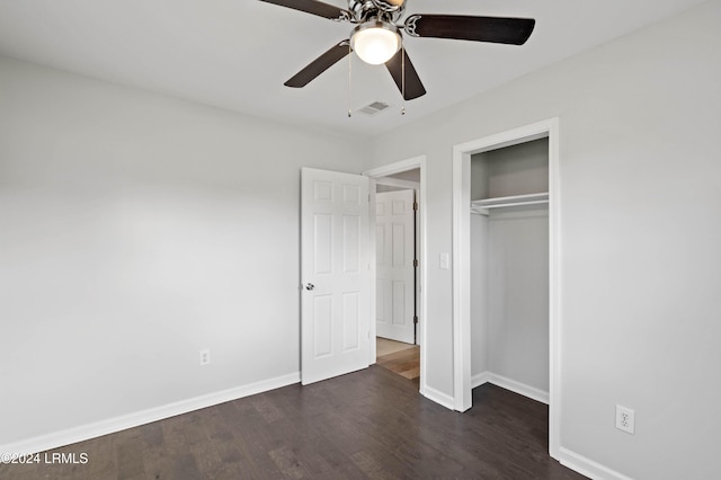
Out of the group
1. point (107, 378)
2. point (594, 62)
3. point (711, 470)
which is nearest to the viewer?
point (711, 470)

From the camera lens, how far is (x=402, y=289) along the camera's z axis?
15.6 feet

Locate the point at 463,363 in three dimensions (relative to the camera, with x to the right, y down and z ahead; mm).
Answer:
(834, 998, 2844)

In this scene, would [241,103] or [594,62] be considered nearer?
[594,62]

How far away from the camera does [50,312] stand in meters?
2.31

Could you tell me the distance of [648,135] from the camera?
6.12 ft

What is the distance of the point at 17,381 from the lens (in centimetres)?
222

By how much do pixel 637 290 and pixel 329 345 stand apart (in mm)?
2549

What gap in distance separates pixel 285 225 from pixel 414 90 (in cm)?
192

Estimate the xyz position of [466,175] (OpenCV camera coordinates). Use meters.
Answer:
(0.87, -0.53, 2.87)

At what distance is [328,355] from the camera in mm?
3508

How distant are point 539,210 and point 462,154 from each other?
33.8 inches

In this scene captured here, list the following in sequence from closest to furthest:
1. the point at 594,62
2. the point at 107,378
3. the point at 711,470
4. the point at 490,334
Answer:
the point at 711,470 < the point at 594,62 < the point at 107,378 < the point at 490,334

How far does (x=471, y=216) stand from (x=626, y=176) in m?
1.35

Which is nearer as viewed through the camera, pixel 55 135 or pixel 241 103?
pixel 55 135

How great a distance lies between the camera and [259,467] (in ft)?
6.98

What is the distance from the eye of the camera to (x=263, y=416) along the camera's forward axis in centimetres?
274

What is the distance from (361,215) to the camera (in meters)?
3.73

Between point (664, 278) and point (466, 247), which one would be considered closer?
point (664, 278)

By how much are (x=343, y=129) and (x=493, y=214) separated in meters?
1.70

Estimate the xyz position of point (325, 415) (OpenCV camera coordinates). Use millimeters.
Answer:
(-278, 1373, 2754)

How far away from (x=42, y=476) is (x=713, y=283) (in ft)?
12.2

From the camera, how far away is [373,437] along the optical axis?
243cm
